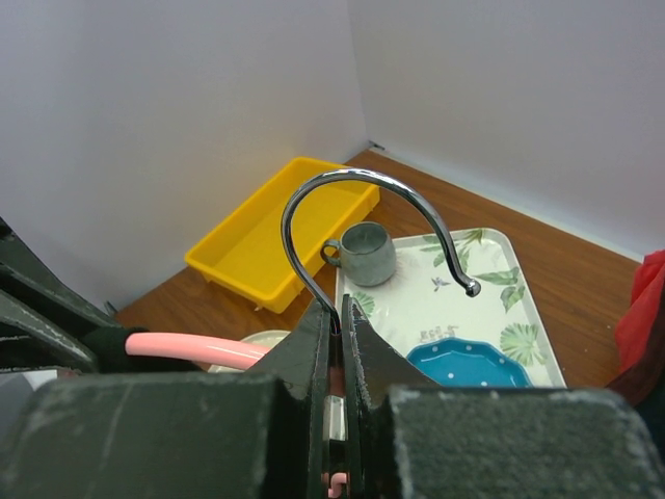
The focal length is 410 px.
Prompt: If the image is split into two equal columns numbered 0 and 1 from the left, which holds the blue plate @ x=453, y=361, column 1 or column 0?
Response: column 1

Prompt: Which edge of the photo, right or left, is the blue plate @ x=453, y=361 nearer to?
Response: right

